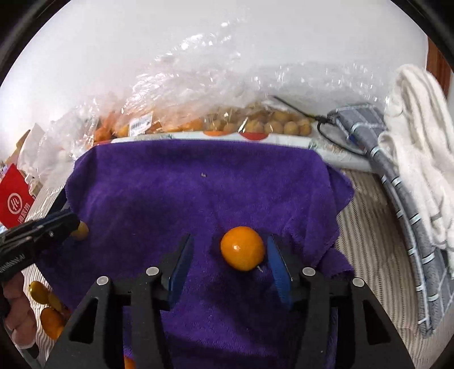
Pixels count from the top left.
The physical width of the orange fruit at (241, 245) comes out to 0.030 m.
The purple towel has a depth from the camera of 0.184 m.
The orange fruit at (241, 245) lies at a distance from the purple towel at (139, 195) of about 0.137 m.
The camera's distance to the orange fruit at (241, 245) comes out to 0.113 m.
